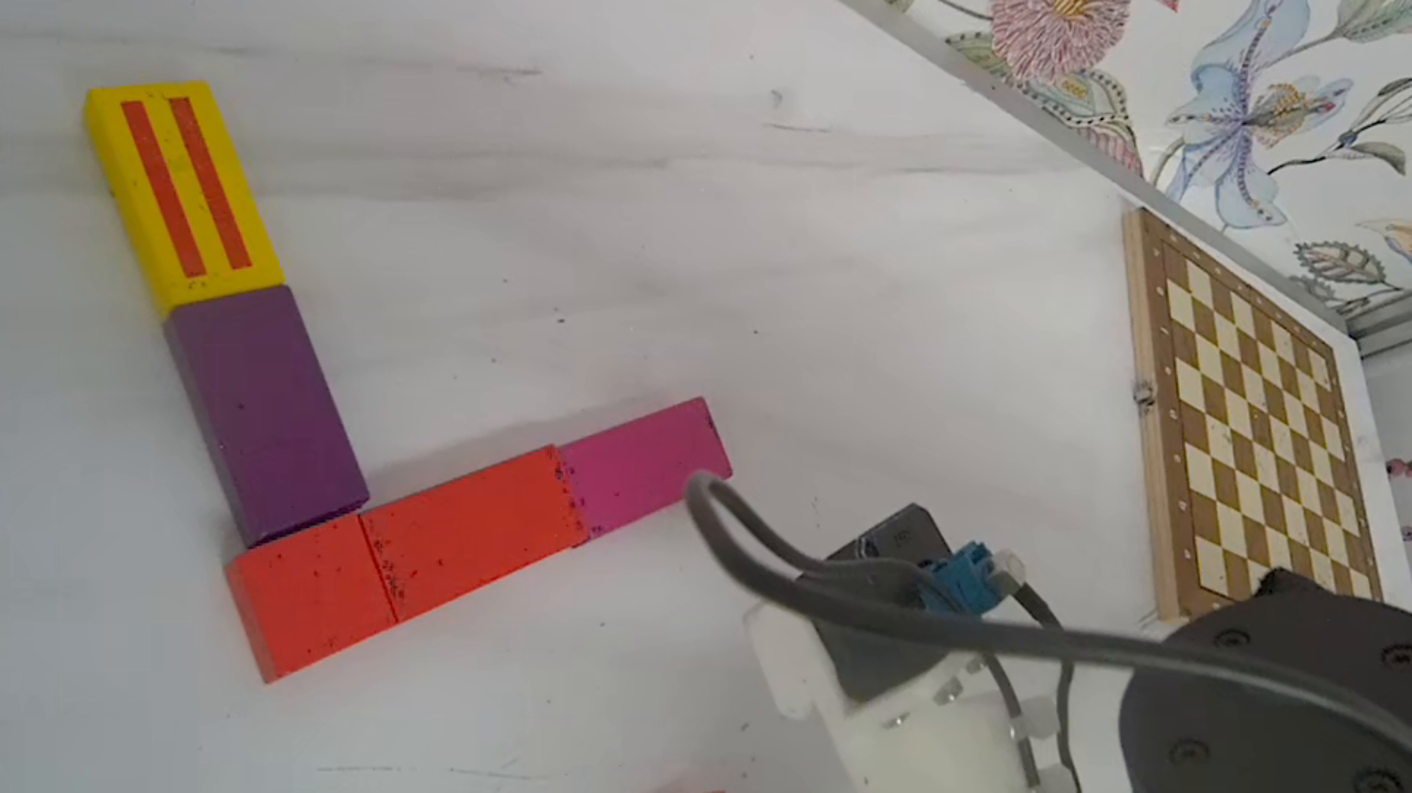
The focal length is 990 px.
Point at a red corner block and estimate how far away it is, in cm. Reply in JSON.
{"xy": [310, 599], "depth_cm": 24.4}
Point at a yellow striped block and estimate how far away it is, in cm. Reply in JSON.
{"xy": [182, 195], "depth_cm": 25.6}
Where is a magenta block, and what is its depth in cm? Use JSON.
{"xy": [647, 461], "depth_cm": 32.0}
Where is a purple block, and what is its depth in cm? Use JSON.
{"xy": [265, 411], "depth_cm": 25.2}
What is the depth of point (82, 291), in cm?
24.7
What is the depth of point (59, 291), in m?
0.244
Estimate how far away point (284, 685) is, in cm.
24.8
